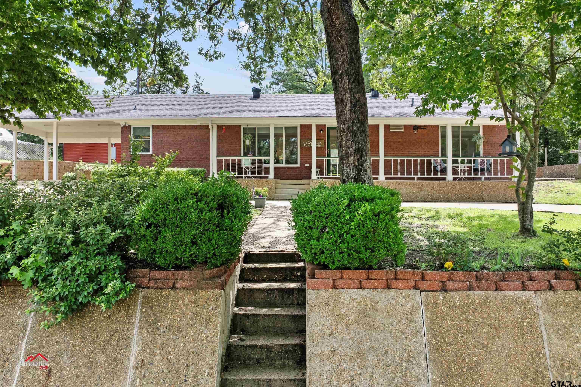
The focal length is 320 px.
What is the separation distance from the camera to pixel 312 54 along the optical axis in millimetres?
9109

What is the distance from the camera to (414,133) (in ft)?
46.7

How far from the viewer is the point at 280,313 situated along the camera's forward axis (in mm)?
3348

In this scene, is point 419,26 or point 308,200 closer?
point 308,200

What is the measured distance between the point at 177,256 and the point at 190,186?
66 centimetres

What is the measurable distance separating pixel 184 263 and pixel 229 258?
0.41 metres

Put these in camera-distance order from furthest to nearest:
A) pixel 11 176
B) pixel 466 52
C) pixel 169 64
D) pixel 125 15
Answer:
pixel 11 176
pixel 169 64
pixel 125 15
pixel 466 52

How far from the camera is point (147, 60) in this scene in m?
6.18

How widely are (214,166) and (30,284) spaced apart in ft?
33.8

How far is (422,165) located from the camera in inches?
550

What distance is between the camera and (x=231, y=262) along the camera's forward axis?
3.27m

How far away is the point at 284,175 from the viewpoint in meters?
14.4

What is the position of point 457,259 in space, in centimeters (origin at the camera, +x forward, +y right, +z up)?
(315, 164, -65)

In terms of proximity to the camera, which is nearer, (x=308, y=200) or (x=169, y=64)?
(x=308, y=200)

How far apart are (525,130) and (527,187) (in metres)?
0.96

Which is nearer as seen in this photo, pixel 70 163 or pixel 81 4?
pixel 81 4

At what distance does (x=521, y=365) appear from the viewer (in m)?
2.78

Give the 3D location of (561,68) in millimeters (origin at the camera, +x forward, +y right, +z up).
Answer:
(11289, 9579, 4400)

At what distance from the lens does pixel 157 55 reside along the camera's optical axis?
6664 mm

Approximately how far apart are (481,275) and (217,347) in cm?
250

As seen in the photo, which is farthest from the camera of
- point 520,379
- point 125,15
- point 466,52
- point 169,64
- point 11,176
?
point 11,176

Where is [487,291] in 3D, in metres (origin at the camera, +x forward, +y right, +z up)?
(2.93, 1.80, -0.89)

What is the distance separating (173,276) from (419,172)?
12684mm
